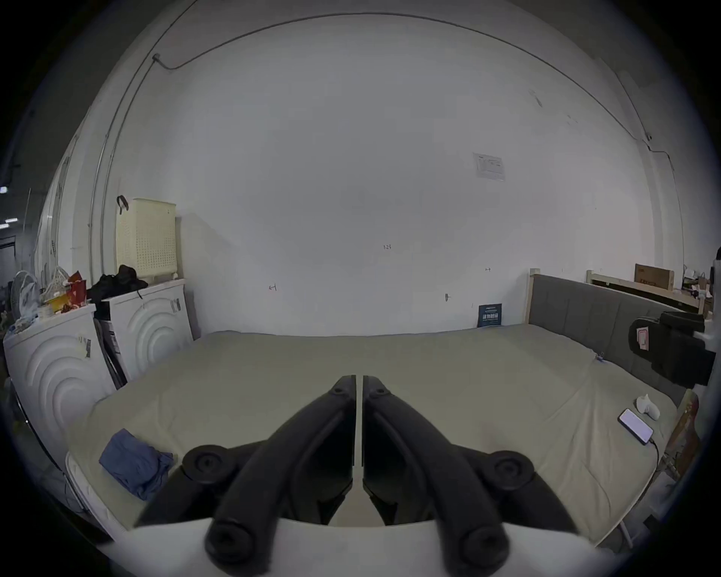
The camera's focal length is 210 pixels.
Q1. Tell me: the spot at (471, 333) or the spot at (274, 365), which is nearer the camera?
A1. Pretty sure it's the spot at (274, 365).

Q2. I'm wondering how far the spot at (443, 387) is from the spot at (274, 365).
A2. 63.8 centimetres

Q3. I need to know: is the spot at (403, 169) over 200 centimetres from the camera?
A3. nope

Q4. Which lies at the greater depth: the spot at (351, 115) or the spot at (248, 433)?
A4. The spot at (351, 115) is deeper.

